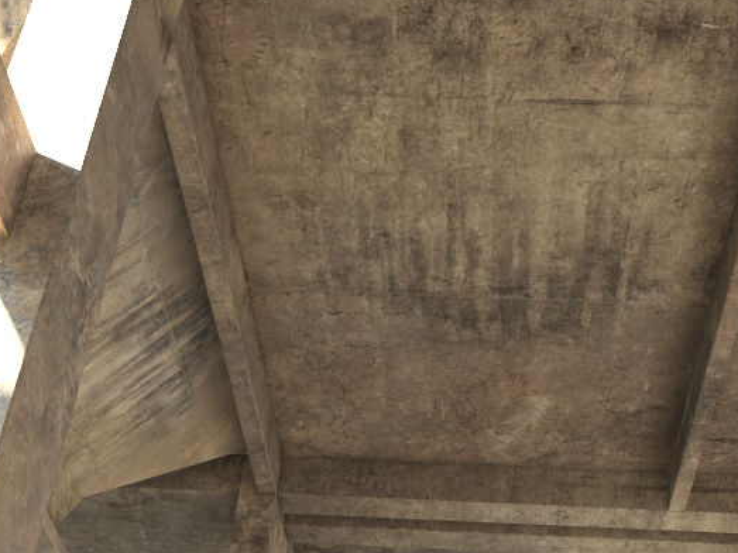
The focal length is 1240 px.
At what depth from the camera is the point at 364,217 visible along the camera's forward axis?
1168 centimetres

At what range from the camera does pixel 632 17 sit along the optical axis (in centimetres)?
985

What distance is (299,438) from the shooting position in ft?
47.1

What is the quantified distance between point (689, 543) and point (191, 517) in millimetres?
5995

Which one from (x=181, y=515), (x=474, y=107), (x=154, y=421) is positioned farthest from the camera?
(x=181, y=515)

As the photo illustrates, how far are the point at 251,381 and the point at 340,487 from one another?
2.19 meters

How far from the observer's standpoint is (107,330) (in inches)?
467

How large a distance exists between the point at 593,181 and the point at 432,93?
1643 mm

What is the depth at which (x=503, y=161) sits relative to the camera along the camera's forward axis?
11.0 meters

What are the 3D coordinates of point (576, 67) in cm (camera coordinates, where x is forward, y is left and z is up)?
(1023, -165, 163)

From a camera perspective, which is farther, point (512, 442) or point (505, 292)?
point (512, 442)

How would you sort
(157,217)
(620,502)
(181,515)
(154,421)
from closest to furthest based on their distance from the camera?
(157,217) → (154,421) → (620,502) → (181,515)

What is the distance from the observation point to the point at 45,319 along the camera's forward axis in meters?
6.58

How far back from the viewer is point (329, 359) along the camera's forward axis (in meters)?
13.2

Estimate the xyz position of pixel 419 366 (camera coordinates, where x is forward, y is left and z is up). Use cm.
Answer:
(1317, -53, -94)

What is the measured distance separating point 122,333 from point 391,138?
3.22m

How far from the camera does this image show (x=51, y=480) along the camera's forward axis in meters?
6.60

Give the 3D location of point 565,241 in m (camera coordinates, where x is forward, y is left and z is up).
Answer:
(11.64, -1.81, 0.32)

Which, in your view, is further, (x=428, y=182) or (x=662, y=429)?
(x=662, y=429)

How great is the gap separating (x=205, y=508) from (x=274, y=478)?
3.62 ft

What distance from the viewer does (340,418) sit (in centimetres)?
1400

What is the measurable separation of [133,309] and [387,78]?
3.36m

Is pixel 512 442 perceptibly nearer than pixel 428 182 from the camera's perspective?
No
